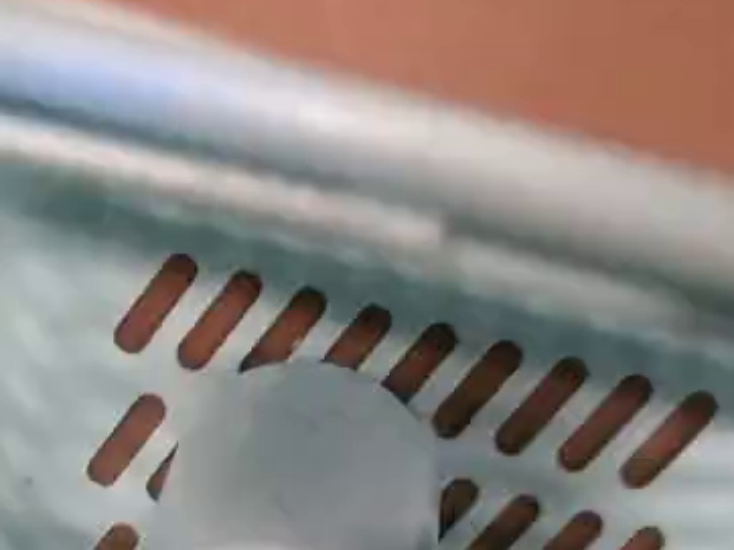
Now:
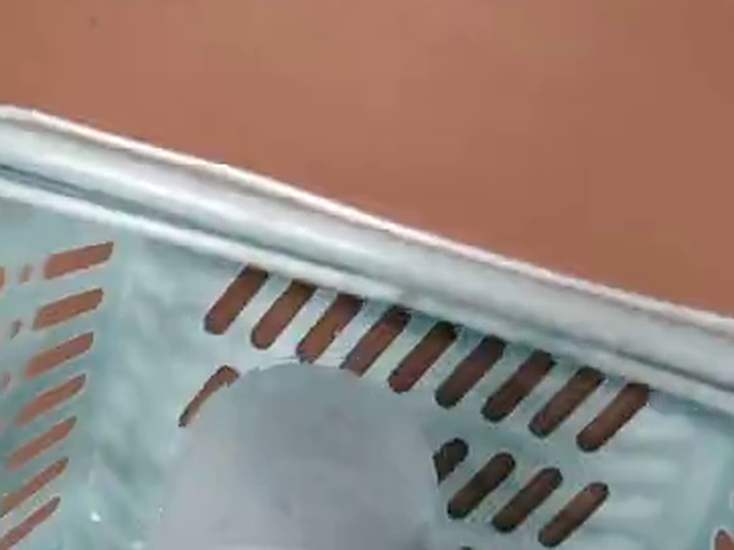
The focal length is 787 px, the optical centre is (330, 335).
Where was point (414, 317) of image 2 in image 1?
[398, 319]
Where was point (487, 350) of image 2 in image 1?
[497, 361]
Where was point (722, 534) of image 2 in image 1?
out of view
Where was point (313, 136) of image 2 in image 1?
hidden
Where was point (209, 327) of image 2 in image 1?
[122, 344]
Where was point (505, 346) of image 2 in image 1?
[522, 354]
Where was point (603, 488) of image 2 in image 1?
[656, 534]
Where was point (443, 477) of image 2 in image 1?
[446, 528]
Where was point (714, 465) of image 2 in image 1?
out of view
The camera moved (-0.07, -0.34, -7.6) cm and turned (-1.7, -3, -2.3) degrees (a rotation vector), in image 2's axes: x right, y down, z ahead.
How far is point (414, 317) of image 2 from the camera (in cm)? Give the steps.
Match in image 1: (398, 319)
Lens distortion: small
Without the rotation = (398, 319) rotated by (1.7, 3, 2.3) degrees = (441, 299)
Disparity in x = 441 − 414 = 27 px
Pixels from centre = 441 − 330 = 111 px
Depth = (focal length × move right − pixels from centre × move ahead) / disparity = (787 × (-0.07) − 111 × (-7.6)) / 27 = (-55.09 − (-843.6)) / 27 = 788.51 / 27 = 29.2 cm
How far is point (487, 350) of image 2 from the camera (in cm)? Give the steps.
Match in image 1: (497, 361)
Lens distortion: small
Without the rotation = (497, 361) rotated by (1.7, 3, 2.3) degrees = (540, 345)
Disparity in x = 540 − 487 = 53 px
Pixels from centre = 540 − 330 = 210 px
Depth = (focal length × move right − pixels from centre × move ahead) / disparity = (787 × (-0.07) − 210 × (-7.6)) / 53 = (-55.09 − (-1596)) / 53 = 1540.91 / 53 = 29.1 cm
